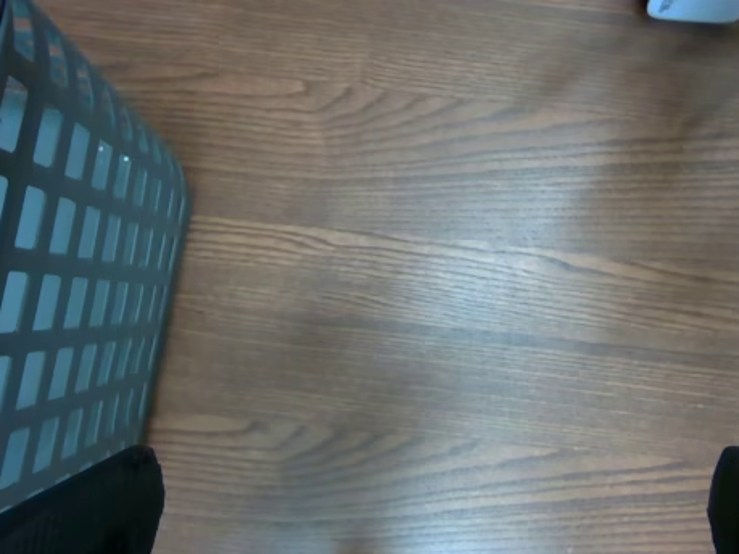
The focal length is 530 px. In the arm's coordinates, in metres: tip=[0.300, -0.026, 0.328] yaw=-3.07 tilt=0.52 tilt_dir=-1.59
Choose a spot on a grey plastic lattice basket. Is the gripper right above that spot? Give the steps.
Grey plastic lattice basket: pixel (50, 203)
Going straight down, the gripper lands at: (403, 358)
Gap right in the image: about -0.161 m
Gap up in the image: about 0.079 m
Image right, in the arm's axes = (cos(yaw), sin(yaw)) = (cos(-3.07), sin(-3.07)) = (-0.997, -0.072)
Image up, in the arm's axes = (-sin(yaw), cos(yaw)) = (0.072, -0.997)
Move = gap right * image right + gap up * image up = -0.161 * (-0.997, -0.072) + 0.079 * (0.072, -0.997) = (0.166, -0.067) m
New position = tip + move = (0.300, -0.026) + (0.166, -0.067) = (0.466, -0.093) m
Length of the move = sqrt(0.166^2 + (-0.067)^2) = 0.179 m
Lined up (within 0.02 m)? 0.179 >= 0.02, so no
